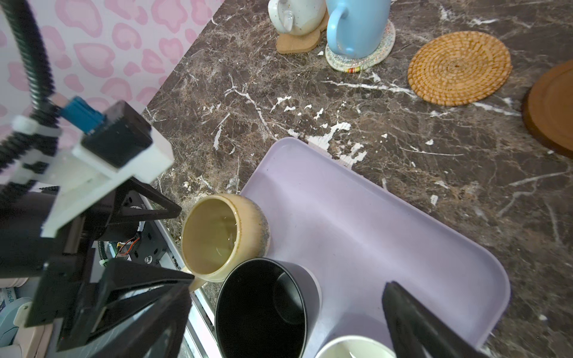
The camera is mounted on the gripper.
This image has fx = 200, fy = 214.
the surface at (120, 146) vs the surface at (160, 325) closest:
the surface at (160, 325)
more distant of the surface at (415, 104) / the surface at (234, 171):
the surface at (234, 171)
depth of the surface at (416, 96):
10.8 inches
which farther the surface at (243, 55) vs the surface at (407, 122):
the surface at (243, 55)
